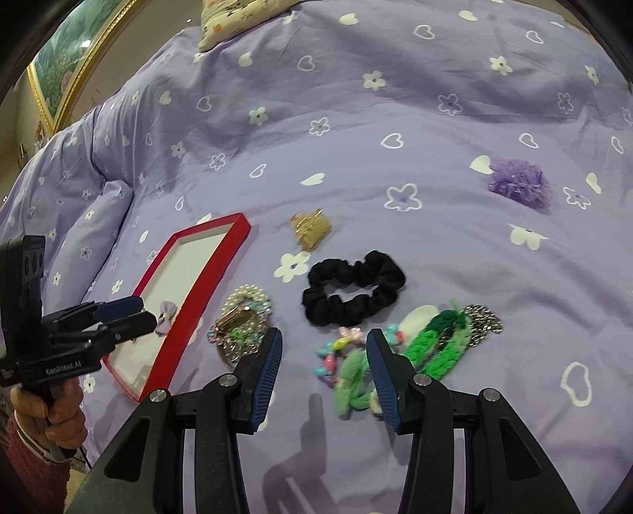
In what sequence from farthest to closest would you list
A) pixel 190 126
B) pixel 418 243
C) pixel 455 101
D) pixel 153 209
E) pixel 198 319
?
pixel 153 209 > pixel 190 126 > pixel 455 101 > pixel 198 319 > pixel 418 243

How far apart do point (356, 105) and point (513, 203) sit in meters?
0.325

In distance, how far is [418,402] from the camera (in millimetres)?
69

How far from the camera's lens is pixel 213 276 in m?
0.282

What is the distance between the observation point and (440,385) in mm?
71

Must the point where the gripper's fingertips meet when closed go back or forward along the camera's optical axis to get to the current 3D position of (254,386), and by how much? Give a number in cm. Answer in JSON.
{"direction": "back", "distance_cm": 5.4}

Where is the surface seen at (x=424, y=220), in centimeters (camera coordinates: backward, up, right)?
(-22.8, 5.2, 10.5)

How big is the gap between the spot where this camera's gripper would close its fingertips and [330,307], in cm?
6.2

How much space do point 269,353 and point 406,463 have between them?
110 millimetres

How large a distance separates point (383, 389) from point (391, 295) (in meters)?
0.105

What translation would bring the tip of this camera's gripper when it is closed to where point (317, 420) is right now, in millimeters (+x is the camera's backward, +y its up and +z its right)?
(-18, -67, -3)

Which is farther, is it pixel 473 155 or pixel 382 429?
pixel 473 155

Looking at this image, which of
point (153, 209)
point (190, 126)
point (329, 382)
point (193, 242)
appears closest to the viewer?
point (329, 382)

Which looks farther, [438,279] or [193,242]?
[193,242]

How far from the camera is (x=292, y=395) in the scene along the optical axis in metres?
0.166

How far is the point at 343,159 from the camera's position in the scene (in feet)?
1.130

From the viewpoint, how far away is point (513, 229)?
17.2 centimetres

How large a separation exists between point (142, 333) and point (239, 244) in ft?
0.638

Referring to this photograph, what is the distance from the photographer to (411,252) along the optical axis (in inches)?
8.29

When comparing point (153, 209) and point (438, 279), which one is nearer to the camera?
point (438, 279)

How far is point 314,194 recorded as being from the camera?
316mm

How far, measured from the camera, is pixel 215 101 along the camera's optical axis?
0.406m

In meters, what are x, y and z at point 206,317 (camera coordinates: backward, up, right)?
(-0.258, -0.054, -0.134)

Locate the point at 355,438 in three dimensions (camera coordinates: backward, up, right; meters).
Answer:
(-0.130, -0.108, 0.022)

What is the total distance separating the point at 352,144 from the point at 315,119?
0.372 ft

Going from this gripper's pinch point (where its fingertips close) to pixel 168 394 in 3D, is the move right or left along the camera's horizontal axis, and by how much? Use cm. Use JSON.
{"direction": "left", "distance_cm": 5.4}

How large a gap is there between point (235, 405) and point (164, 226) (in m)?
0.560
